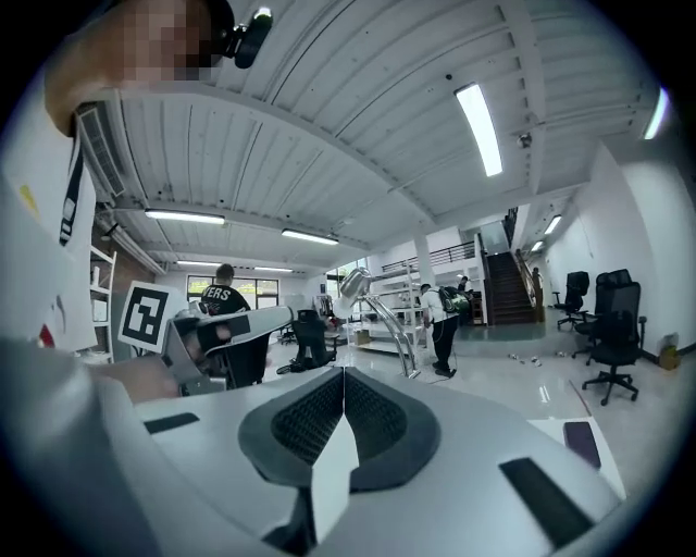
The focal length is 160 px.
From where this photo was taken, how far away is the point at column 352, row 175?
Around 6.7 feet.
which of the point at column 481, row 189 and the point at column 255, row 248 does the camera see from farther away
Looks like the point at column 255, row 248.
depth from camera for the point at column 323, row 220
Its depth is about 10.4 feet.
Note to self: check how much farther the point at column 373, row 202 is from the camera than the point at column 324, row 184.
1.7 feet farther.
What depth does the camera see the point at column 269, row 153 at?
5.0 feet or so.
